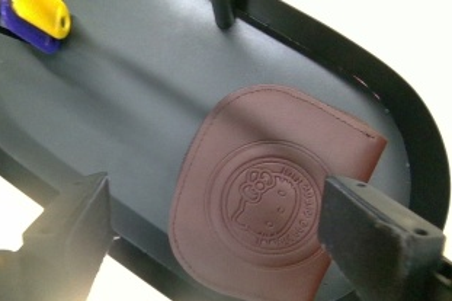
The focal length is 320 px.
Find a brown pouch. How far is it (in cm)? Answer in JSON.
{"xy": [276, 141], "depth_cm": 15.2}
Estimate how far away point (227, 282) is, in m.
0.161
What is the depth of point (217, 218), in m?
0.159
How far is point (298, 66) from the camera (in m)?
0.174
